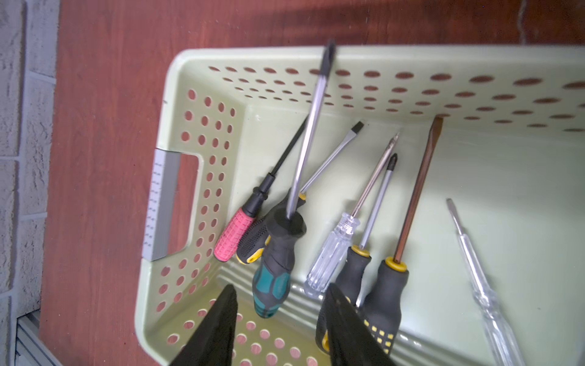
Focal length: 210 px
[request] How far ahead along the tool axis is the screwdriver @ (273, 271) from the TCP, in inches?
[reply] The screwdriver @ (273, 271) is 2.1 in ahead.
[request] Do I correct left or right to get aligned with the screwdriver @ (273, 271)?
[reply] For the screwdriver @ (273, 271), it's left.
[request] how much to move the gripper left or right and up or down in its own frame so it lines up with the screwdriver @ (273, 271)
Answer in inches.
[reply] Move 0.4 in to the left and 1.8 in down.
